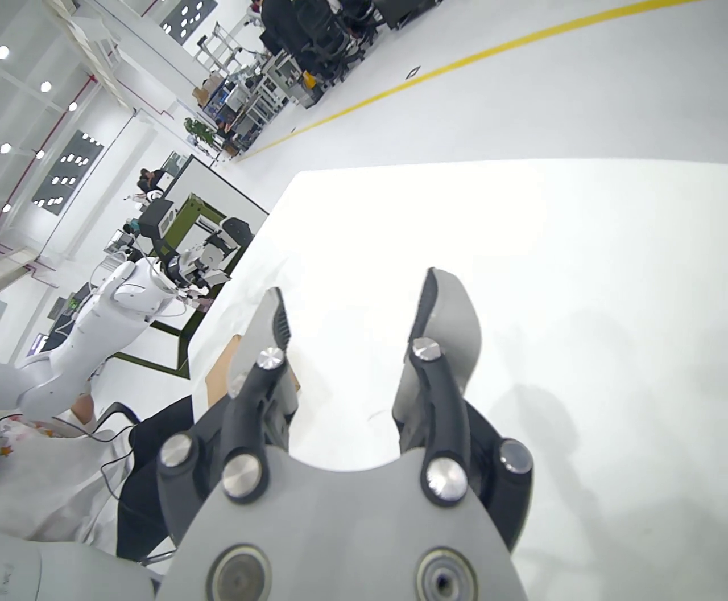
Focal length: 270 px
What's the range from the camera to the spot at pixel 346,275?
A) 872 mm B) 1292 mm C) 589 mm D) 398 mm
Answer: D) 398 mm
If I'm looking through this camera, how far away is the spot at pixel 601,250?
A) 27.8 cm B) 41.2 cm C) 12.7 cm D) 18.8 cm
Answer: D) 18.8 cm
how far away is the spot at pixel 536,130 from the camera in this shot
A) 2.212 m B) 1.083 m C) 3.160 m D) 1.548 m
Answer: B) 1.083 m
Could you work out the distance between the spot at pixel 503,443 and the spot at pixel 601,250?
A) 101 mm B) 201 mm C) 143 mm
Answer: B) 201 mm
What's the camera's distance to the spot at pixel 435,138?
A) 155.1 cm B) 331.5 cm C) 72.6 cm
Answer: A) 155.1 cm
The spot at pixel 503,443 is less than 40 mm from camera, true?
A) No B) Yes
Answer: A) No
